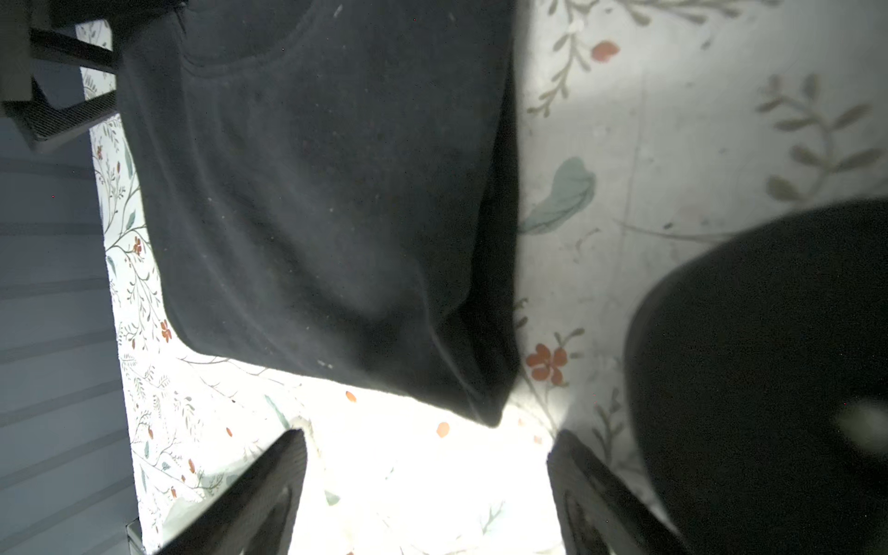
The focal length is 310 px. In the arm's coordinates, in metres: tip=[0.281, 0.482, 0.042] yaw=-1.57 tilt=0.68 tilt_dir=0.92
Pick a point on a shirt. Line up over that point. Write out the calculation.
Shirt: pixel (326, 192)
Where the gripper would land: (464, 408)
Offset right in the picture ≈ -0.036 m
Offset up in the picture ≈ 0.074 m
Picture right, in the arm's axes = (cos(yaw), sin(yaw)) = (cos(-1.57), sin(-1.57)) = (0.001, -1.000)
Picture up, in the arm's axes = (-sin(yaw), cos(yaw)) = (1.000, 0.001)
Move = offset right × picture right + offset up × picture up = -0.036 × (0.001, -1.000) + 0.074 × (1.000, 0.001) = (0.074, 0.036) m
New position = tip + move = (0.281, 0.482) + (0.074, 0.036) = (0.355, 0.518) m
Distance to move = √(0.074² + 0.036²) = 0.082 m
Lined up to begin with (within 0.02 m)? 0.082 ≥ 0.02, so no
